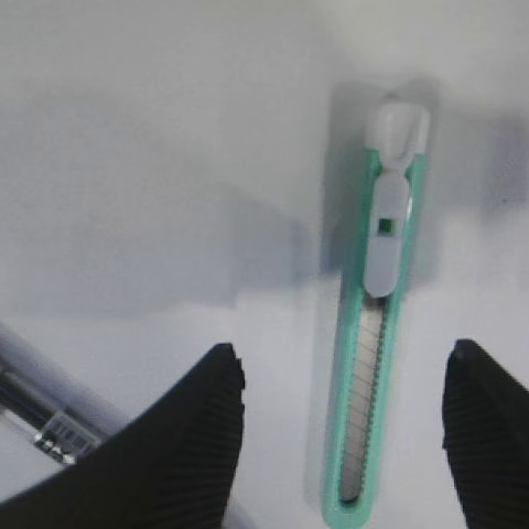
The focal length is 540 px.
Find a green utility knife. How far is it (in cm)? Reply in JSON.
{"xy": [399, 131], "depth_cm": 13.4}
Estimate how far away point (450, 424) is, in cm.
11.4
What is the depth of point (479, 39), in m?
0.140
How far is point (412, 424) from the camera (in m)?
0.166
